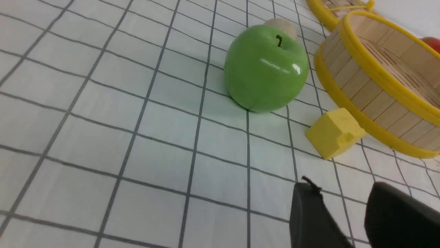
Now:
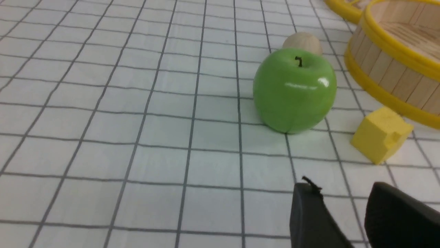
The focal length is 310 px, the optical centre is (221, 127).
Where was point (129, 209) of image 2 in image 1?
[66, 143]
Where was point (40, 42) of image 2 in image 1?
out of view
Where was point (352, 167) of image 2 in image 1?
[302, 156]
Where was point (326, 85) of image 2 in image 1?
[299, 72]
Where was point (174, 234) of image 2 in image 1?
[114, 179]
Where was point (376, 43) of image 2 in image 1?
[349, 48]
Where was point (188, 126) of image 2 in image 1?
[150, 77]
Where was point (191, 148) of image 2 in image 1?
[149, 99]
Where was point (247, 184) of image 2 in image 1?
[200, 148]
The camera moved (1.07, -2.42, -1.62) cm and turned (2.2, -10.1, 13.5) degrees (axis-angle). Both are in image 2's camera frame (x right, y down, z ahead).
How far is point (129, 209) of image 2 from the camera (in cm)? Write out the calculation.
Match in image 1: (66, 143)
Lens distortion: small
Without the rotation = (66, 143) rotated by (-2.2, 10.1, -13.5) degrees = (137, 181)
Disparity in y = 181 - 209 = -28 px
Pixels from centre = 181 - 127 = 54 px
Depth = (focal length * move down - pixels from centre * move ahead) / disparity = (310 * (-2.42) - 54 * (-1.62)) / (-28) = (-750.2 - (-87.48)) / (-28) = -662.72 / (-28) = 23.7 cm
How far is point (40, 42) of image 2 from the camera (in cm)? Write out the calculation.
Match in image 1: out of view, so can't triangulate
Depth by eye ~ 38.3 cm
